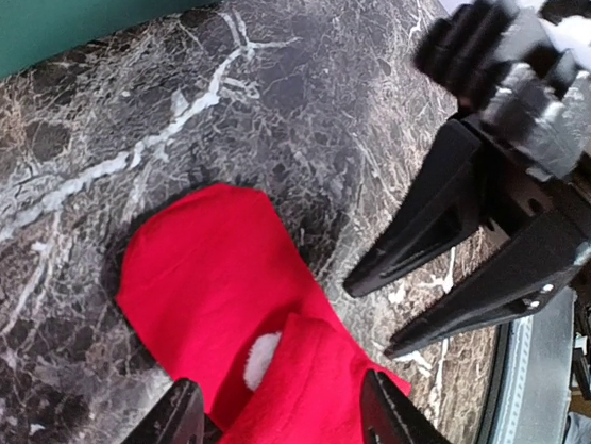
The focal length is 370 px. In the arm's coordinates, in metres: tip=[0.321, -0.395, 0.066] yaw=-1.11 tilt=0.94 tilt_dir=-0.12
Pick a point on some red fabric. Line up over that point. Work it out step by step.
Red fabric: pixel (217, 277)
Spot straight below the gripper: (206, 369)
Gap right in the image: about 0.003 m
Gap up in the image: about 0.037 m
Image right, in the arm's axes = (cos(yaw), sin(yaw)) = (cos(-1.11), sin(-1.11)) = (0.445, -0.896)
Image up, in the arm's axes = (-sin(yaw), cos(yaw)) = (0.896, 0.445)
Move = gap right * image right + gap up * image up = 0.003 * (0.445, -0.896) + 0.037 * (0.896, 0.445) = (0.034, 0.014) m
Target = tip + move = (0.321, -0.395) + (0.034, 0.014) = (0.355, -0.381) m
Distance to move = sqrt(0.034^2 + 0.014^2) = 0.037 m
Lined up before moving (within 0.02 m)? 0.037 >= 0.02, so no
